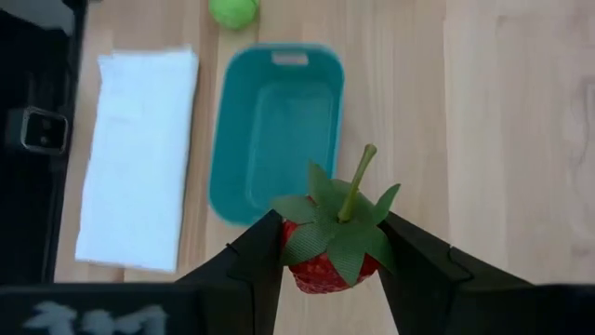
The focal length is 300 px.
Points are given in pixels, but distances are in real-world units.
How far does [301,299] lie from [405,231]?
238 mm

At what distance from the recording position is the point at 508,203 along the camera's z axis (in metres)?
0.267

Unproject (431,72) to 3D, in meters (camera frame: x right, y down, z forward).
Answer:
(0.129, -0.095, 0.292)

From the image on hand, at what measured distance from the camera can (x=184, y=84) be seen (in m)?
0.328

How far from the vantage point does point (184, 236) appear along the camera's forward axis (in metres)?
0.325

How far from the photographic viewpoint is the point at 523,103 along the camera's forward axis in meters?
0.273

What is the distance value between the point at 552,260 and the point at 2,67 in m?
0.639

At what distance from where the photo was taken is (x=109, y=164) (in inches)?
13.27

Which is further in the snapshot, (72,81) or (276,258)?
(72,81)

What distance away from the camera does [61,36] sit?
0.388 m

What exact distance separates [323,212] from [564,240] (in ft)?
0.910

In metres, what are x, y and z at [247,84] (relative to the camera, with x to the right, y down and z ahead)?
(-0.050, -0.082, 0.292)

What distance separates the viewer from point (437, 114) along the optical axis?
0.941 ft

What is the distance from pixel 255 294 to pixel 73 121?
1.354 feet

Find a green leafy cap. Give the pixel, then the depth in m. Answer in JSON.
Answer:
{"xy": [349, 249], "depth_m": 0.086}

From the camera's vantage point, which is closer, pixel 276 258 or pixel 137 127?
pixel 276 258

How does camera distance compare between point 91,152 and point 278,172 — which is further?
point 91,152

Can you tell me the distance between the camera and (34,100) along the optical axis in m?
0.343
